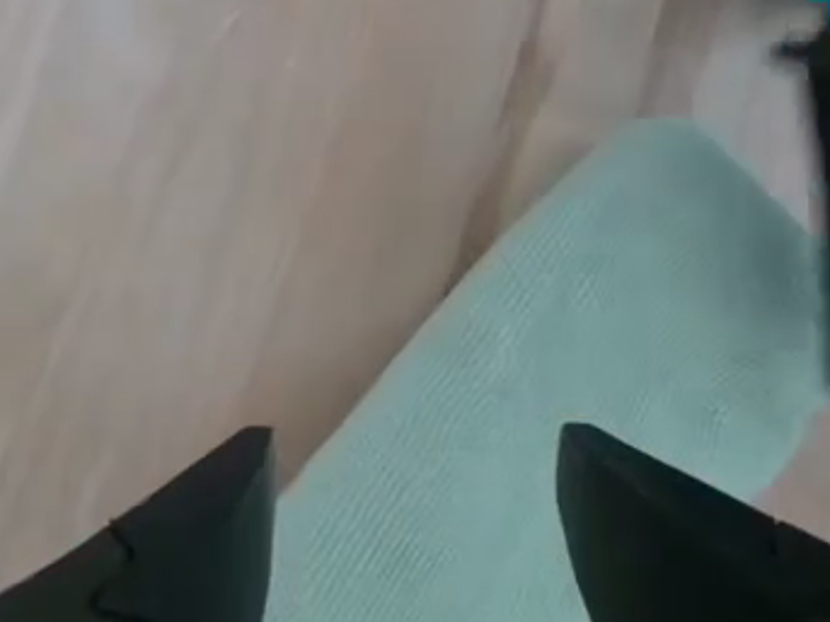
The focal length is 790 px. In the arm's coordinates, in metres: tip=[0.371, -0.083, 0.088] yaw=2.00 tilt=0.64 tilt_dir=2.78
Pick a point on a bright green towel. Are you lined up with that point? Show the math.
Bright green towel: at (400, 504)
Going straight down, the gripper lands at: (217, 435)
Error right in the picture ≈ 0.041 m
Error up in the picture ≈ -0.016 m
Picture right, in the arm's axes = (cos(yaw), sin(yaw)) = (cos(2.00), sin(2.00)) = (-0.416, 0.909)
Picture up, in the arm's axes = (-sin(yaw), cos(yaw)) = (-0.909, -0.416)
Move = error right * picture right + error up * picture up = 0.041 * (-0.416, 0.909) + (-0.016) * (-0.909, -0.416) = (-0.003, 0.044) m
Target = tip + move = (0.371, -0.083) + (-0.003, 0.044) = (0.368, -0.039) m
Length of the move = sqrt((-0.003)^2 + 0.044^2) = 0.044 m
Lined up (within 0.02 m)? 0.044 >= 0.02, so no
